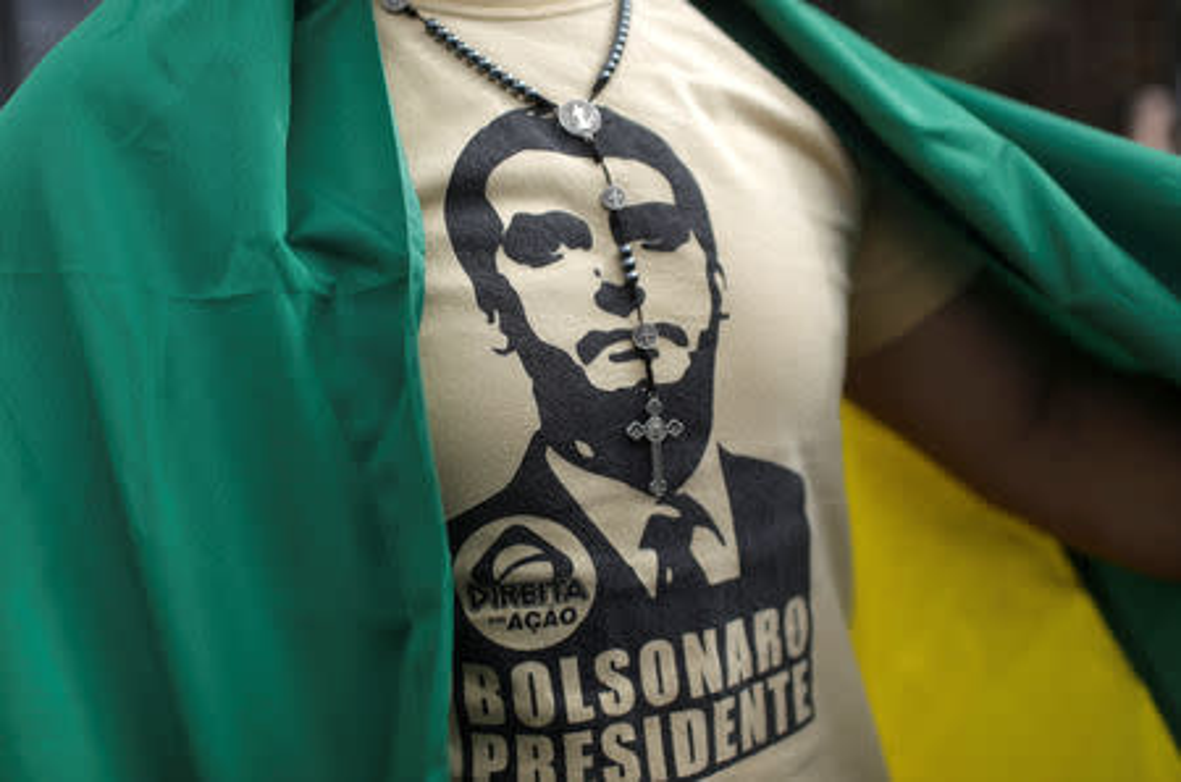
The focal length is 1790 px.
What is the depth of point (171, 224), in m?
0.923
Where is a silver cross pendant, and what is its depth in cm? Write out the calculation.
Position in the image: (654, 439)
Endpoints: (654, 394), (657, 497)
Size in the image = √((657 − 654)² + (497 − 394)²) = 103 px
True size ≈ 5.5 cm
Depth = focal length × true size / size in the image = 1790 × 5.5 / 103 = 95.6 cm
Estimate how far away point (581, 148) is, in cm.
98.8
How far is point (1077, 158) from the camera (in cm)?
112.4
